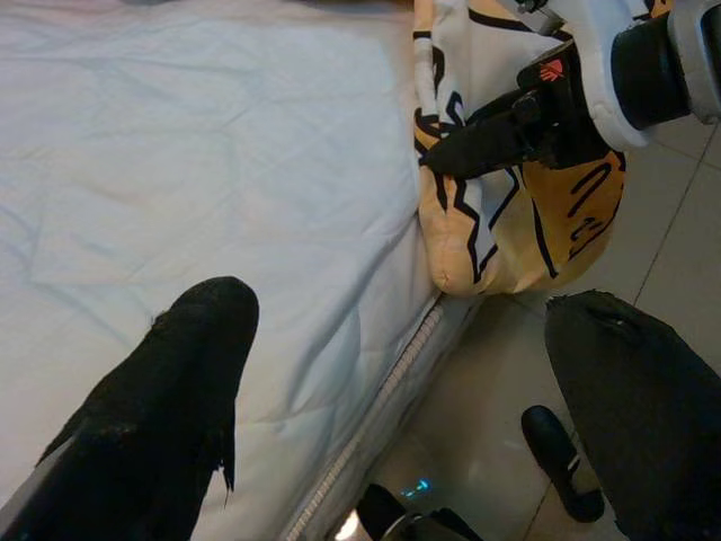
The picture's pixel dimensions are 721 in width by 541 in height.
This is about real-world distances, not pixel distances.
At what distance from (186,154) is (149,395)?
0.271m

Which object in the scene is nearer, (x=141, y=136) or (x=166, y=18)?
(x=141, y=136)

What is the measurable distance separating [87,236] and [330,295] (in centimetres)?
15.2

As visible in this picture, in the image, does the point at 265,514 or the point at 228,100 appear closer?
the point at 265,514

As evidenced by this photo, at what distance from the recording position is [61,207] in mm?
286

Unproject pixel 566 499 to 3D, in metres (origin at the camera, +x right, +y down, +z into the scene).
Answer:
(0.332, 0.371, 0.759)

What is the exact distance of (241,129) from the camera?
1.011ft

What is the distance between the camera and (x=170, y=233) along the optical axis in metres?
0.278

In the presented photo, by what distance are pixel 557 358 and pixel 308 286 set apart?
0.184 meters

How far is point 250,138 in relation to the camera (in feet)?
1.001

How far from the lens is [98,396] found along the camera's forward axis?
0.062 m

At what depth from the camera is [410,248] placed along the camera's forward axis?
0.286 m

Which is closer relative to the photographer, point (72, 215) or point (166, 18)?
point (72, 215)

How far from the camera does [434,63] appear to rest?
11.17 inches

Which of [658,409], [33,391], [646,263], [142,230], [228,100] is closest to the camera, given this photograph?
[658,409]

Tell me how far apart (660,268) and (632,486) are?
1012mm

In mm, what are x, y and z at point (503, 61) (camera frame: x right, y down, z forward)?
(89, -136, 297)

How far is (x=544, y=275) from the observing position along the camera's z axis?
0.383m

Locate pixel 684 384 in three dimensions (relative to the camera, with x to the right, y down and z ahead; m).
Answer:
(0.046, 0.016, 0.066)

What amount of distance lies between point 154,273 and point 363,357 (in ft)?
0.433

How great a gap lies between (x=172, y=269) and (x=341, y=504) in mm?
251

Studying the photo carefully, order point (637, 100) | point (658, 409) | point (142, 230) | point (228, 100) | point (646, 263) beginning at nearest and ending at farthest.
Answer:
point (658, 409), point (637, 100), point (142, 230), point (228, 100), point (646, 263)

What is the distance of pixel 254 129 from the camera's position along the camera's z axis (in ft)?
1.010
